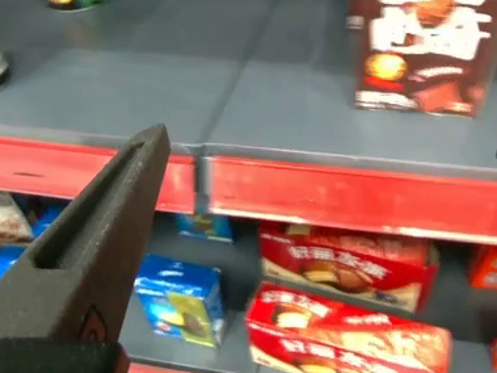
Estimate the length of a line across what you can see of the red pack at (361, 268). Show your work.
Real span ≈ 25.1 cm
Endpoints: (263, 257), (435, 277)
Span in pixels = √((435 − 263)² + (277 − 257)²) = 173 px
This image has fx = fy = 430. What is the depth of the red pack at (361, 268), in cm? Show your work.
Distance = focal length × real span / span in pixels = 430 × 25.1 / 173 = 62.4 cm
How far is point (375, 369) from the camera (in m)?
0.497
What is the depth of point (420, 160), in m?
0.281
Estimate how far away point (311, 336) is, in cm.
50.5
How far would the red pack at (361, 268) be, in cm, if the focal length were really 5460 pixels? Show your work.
Distance = focal length × real span / span in pixels = 5460 × 25.1 / 173 = 792.2 cm
